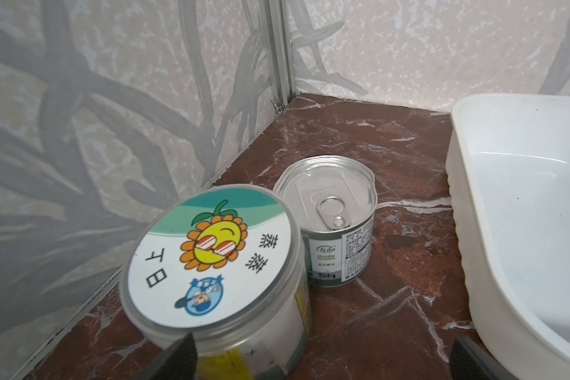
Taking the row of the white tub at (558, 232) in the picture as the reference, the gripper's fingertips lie below it.
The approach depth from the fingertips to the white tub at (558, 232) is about 13.1 cm.
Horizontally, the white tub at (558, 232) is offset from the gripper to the right.
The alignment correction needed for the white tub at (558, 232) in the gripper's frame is 20.5 cm right and 3.8 cm down.
